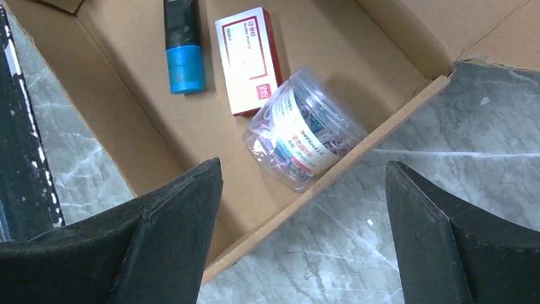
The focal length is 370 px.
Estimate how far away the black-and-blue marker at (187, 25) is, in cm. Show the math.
Real size: about 2.5 cm
Edge pixels: (165, 27), (199, 25)
Size in pixels = sqrt((199 - 165)^2 + (27 - 25)^2) = 34 px
Distance = focal length * real size / size in pixels = 370 * 2.5 / 34 = 27.2 cm
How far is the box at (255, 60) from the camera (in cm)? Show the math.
Real size: about 4.0 cm
Edge pixels: (222, 67), (277, 56)
Size in pixels = sqrt((277 - 222)^2 + (67 - 56)^2) = 56 px
Distance = focal length * real size / size in pixels = 370 * 4.0 / 56 = 26.4 cm
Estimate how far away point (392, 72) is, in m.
0.25
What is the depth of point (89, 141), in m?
0.31
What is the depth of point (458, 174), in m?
0.24
